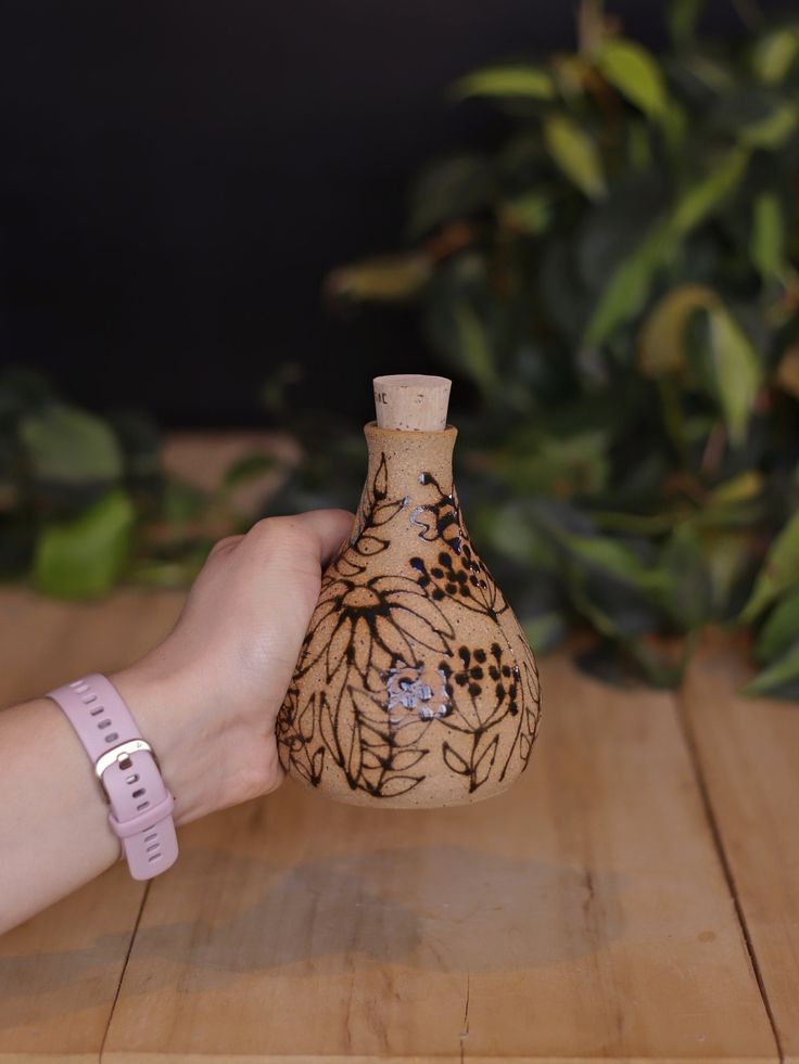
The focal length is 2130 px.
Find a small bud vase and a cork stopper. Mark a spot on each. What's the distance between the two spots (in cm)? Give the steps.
Small bud vase: pixel (410, 650), depth ≈ 60.9 cm
Cork stopper: pixel (411, 401), depth ≈ 61.9 cm
Offset in the image plane ≈ 7.2 cm
Depth offset = 61.9 − 60.9 = 1.0 cm
Straight-line distance = √(offset in the image plane² + depth offset²) = √(7.2² + 1.0²) = 7.3 cm
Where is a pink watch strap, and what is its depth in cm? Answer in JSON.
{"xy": [124, 774], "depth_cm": 61.4}
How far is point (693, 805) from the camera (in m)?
0.760
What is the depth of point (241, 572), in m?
0.639
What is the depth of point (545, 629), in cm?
89.0
